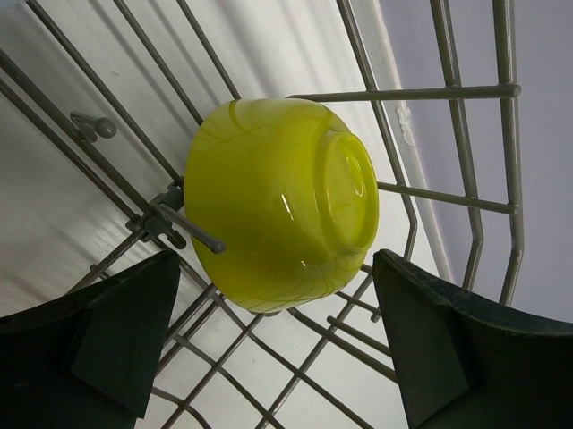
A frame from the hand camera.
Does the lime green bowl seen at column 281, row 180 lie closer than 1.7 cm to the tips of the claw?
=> nope
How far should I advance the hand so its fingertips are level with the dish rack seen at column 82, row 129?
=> 5.7 cm
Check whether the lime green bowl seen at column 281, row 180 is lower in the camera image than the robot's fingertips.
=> nope
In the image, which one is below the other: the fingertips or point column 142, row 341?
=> point column 142, row 341
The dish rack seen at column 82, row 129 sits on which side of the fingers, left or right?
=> left
